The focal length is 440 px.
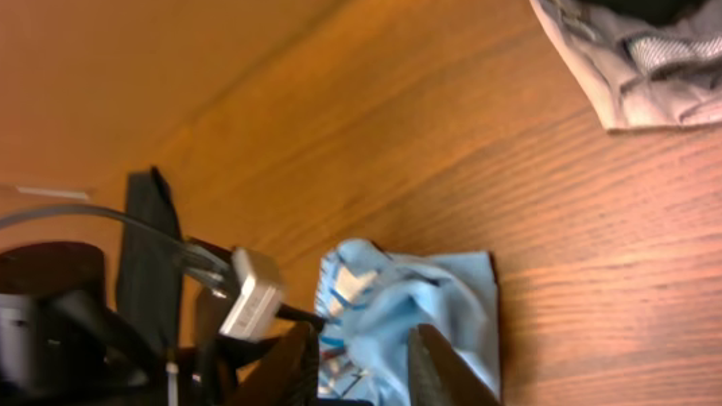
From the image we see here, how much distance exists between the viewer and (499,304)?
386mm

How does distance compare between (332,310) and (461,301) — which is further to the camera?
(332,310)

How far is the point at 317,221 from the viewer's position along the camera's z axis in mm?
535

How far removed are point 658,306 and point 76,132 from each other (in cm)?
84.5

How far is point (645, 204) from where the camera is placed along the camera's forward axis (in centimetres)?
32.5

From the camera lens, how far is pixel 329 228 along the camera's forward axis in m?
0.522

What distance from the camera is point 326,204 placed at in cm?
52.9

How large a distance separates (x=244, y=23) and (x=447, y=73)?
29.6 cm

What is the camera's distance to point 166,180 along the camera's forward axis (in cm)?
78.1

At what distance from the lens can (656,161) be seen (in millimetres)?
323

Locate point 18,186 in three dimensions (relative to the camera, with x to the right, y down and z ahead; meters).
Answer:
(-0.710, -0.034, 0.895)

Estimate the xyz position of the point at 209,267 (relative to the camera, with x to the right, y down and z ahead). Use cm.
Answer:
(-9.3, 4.0, 27.1)

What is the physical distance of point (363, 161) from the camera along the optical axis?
0.502 metres

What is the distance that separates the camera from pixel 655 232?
0.319m

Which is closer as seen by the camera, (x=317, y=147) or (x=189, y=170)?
(x=317, y=147)

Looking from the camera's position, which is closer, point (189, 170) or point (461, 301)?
point (461, 301)

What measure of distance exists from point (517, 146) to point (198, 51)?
45.9 centimetres

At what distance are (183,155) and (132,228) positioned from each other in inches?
7.32

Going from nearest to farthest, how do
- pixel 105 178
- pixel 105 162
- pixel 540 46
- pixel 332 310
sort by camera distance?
pixel 540 46 < pixel 332 310 < pixel 105 162 < pixel 105 178

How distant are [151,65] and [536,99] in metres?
0.521

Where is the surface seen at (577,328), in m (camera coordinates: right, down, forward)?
(0.170, 0.098, 0.345)

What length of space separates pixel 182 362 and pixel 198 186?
491mm

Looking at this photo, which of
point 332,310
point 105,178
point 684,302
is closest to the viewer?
point 684,302
